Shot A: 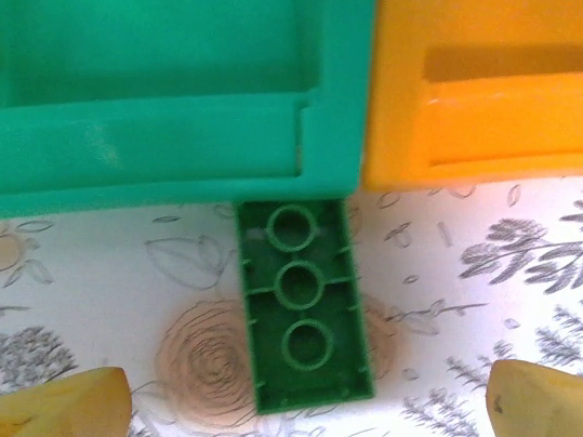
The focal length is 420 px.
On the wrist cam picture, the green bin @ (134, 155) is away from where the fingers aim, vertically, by 4.4 cm up.
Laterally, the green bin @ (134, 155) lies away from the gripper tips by 4.2 cm left.
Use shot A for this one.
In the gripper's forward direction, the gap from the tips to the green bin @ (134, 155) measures 2.9 cm.
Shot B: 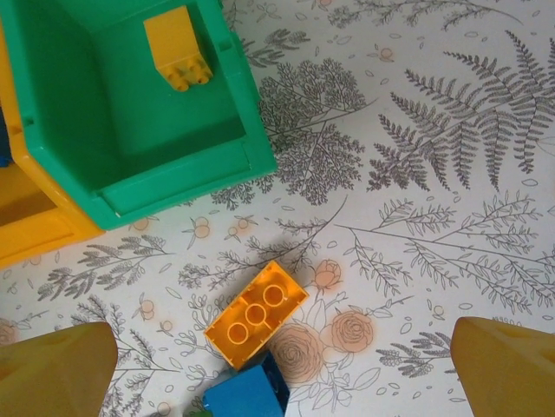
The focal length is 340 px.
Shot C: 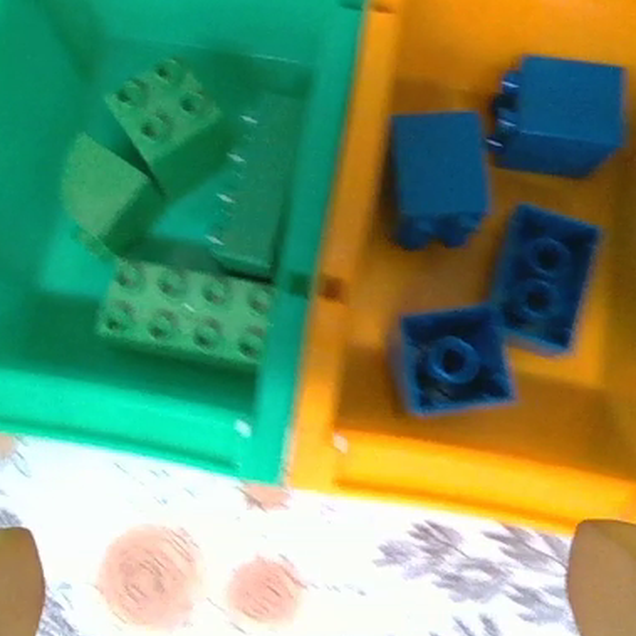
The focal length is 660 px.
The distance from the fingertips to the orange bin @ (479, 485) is 12.5 cm.
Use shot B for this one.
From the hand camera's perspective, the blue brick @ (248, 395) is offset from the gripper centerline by 10.7 cm down.
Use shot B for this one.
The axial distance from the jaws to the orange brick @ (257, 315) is 9.4 cm.
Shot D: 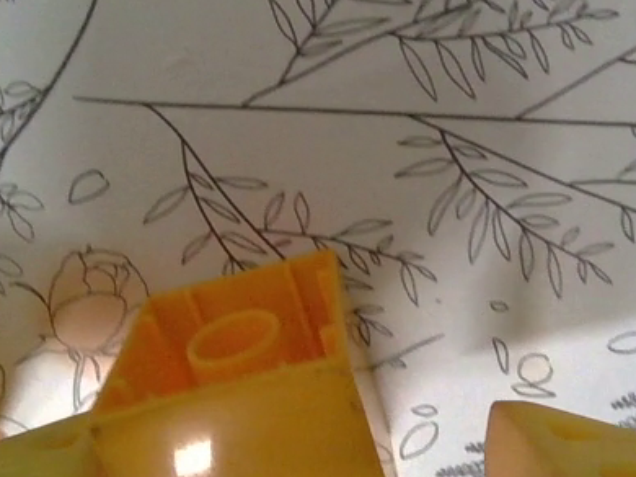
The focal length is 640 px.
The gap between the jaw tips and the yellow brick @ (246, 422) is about 2.0 cm.
